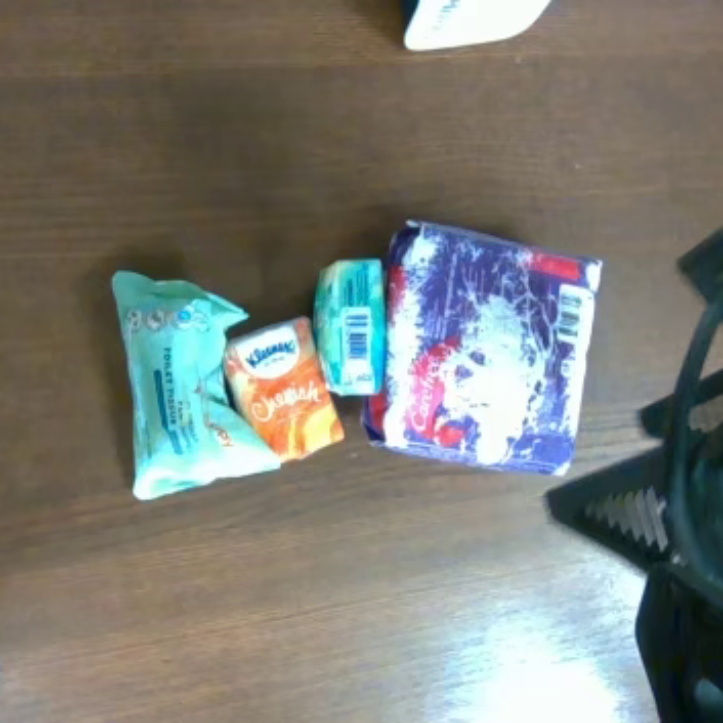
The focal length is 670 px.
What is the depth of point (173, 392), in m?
0.35
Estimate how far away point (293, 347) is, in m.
0.38
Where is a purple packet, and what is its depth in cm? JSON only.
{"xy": [474, 406], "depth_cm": 36.9}
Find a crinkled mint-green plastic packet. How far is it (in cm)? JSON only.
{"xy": [197, 443], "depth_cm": 35.5}
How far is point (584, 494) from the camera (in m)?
0.27
